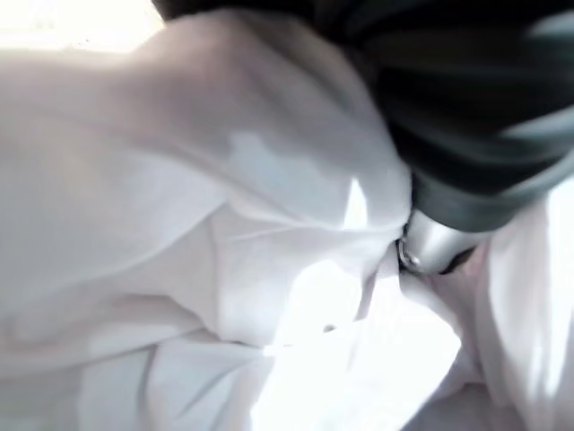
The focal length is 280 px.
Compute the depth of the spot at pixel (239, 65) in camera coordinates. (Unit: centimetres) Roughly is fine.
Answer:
Somewhere near 6 cm.
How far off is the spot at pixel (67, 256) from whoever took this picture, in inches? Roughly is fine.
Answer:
The depth is 3 in.
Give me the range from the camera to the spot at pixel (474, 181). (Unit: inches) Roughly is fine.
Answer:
It's about 2 in away.
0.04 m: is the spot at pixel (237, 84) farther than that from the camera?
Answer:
Yes
